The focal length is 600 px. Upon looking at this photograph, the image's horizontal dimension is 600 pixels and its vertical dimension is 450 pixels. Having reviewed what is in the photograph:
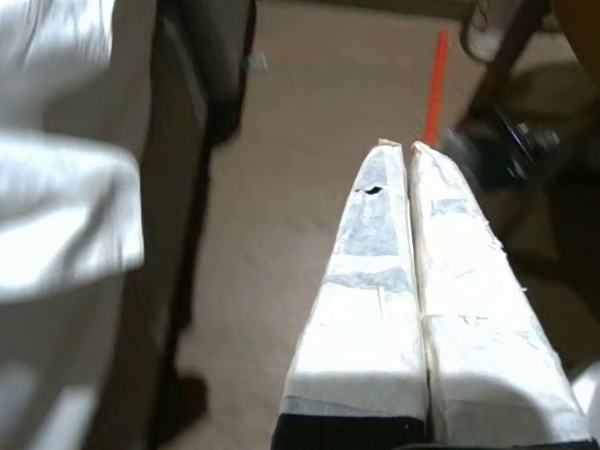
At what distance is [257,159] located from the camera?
0.845 metres

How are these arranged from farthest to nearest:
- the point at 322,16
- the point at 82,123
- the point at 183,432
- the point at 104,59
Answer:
the point at 322,16 > the point at 183,432 > the point at 82,123 > the point at 104,59

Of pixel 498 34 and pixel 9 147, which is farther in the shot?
pixel 498 34

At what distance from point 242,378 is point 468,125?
1.620ft

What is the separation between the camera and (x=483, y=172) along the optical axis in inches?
33.75

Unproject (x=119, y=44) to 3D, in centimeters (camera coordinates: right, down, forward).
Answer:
(-12.7, -12.9, 42.8)

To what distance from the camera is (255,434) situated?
0.754 meters

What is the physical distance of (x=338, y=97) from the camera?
88.5 centimetres

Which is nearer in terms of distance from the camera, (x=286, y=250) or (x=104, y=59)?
(x=104, y=59)

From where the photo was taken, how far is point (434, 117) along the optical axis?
88.1 cm

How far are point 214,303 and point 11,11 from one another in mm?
572

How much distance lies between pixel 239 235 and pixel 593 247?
482 millimetres

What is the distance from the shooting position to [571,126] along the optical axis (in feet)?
2.762

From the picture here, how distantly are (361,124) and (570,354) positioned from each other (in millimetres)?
428

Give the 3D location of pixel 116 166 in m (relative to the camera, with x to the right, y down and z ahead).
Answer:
(-0.081, -0.027, 0.275)

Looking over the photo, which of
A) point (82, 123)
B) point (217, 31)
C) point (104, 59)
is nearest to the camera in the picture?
point (104, 59)

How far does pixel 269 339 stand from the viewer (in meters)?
0.783

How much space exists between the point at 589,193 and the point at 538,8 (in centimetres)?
31.4

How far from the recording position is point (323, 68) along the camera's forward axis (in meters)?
0.899

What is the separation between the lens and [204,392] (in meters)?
0.767

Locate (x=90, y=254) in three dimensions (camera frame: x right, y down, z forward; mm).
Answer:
(-92, 13, 273)

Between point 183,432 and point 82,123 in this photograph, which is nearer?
point 82,123

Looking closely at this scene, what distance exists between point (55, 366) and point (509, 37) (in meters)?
0.596
